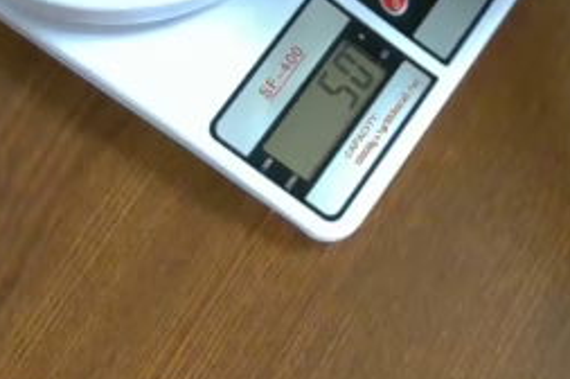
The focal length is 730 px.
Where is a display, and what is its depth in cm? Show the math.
Position in the image: (348, 80)
Opposite edges: (284, 166), (366, 55)
Apparent size = √((366 − 284)² + (166 − 55)²) = 138 px
Real size ≈ 5.1 cm
Distance = focal length × real size / apparent size = 730 × 5.1 / 138 = 27.0 cm
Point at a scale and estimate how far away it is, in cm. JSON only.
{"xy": [278, 12], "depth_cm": 26.3}
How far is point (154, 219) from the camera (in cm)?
27.1
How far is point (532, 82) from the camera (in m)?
0.289
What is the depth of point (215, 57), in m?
0.258
